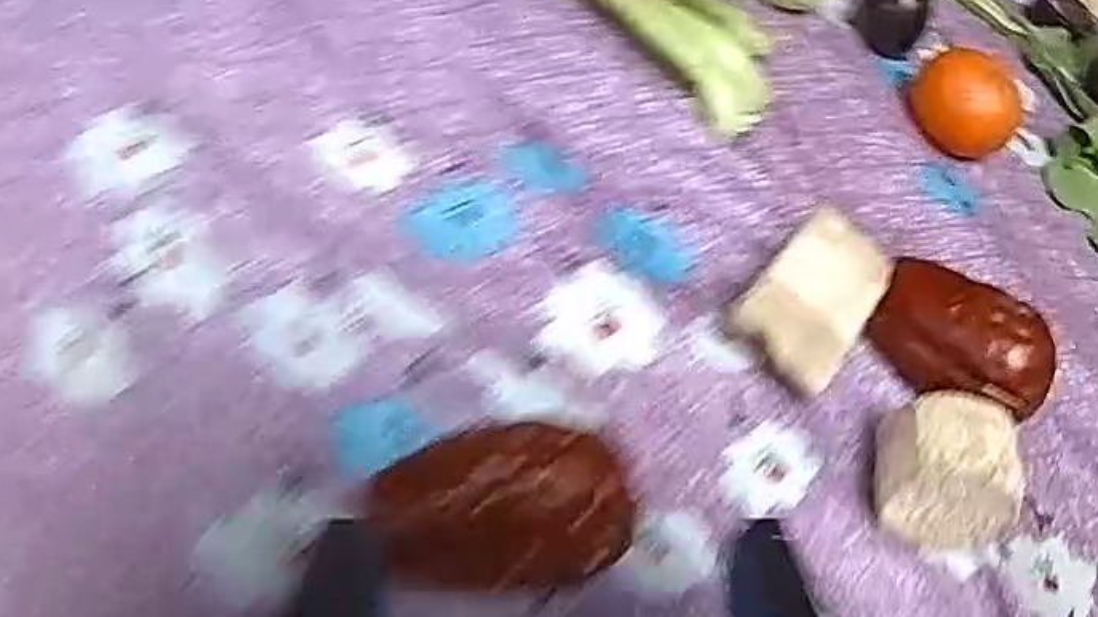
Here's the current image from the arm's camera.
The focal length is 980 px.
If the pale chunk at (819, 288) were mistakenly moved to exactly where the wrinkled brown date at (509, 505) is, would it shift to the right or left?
Left
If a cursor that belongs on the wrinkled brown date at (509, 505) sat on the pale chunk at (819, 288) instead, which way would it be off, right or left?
Right
